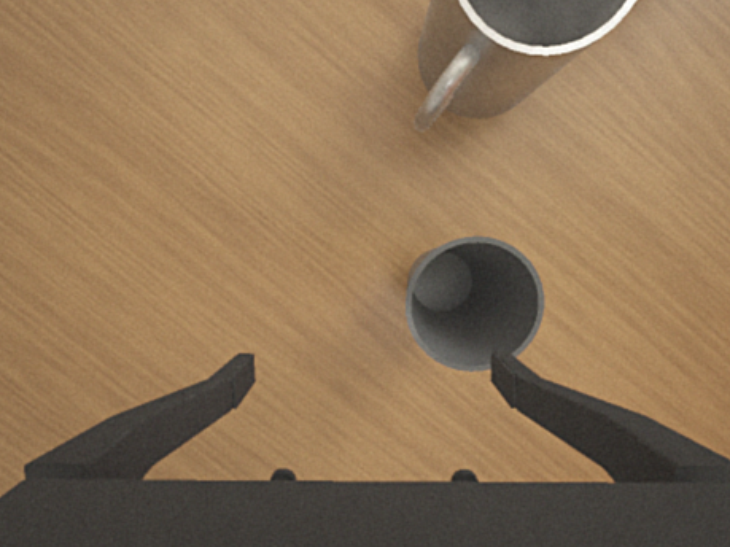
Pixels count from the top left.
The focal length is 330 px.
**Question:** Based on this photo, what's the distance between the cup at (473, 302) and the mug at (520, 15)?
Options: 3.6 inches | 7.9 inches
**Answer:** 7.9 inches

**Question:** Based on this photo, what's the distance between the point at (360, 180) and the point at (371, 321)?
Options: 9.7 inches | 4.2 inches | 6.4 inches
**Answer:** 4.2 inches

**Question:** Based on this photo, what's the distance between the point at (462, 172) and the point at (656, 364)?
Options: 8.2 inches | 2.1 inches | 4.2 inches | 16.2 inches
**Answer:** 8.2 inches

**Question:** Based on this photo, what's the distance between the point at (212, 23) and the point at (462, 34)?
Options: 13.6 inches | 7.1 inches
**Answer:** 7.1 inches

